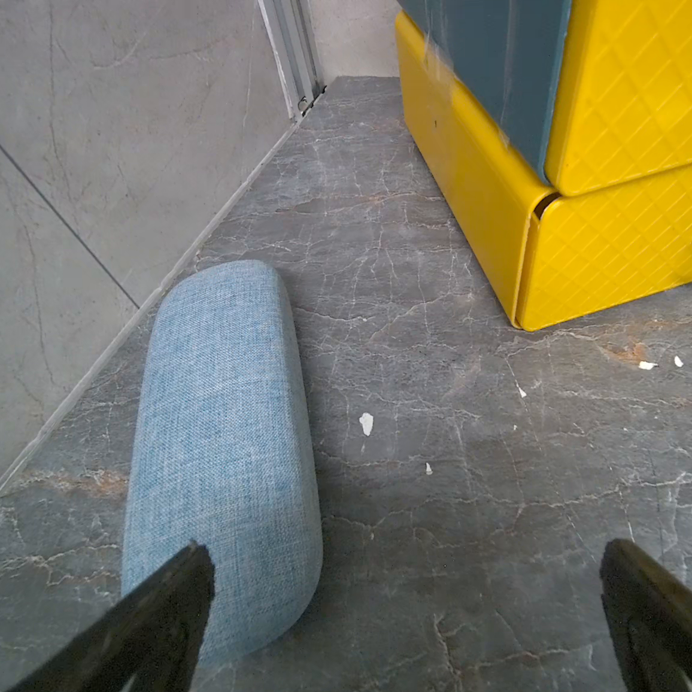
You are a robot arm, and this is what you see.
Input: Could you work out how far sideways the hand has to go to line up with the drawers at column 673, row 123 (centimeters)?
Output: right: 8.3 cm
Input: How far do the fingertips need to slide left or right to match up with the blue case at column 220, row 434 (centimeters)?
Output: left: 6.7 cm
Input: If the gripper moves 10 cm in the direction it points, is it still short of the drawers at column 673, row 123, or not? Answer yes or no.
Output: no
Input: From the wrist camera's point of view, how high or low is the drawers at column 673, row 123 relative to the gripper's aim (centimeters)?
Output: up: 8.9 cm
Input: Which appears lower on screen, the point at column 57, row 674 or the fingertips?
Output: the point at column 57, row 674
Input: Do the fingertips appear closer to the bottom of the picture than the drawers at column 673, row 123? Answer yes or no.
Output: yes
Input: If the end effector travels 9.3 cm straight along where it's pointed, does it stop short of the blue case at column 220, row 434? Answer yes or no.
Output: no
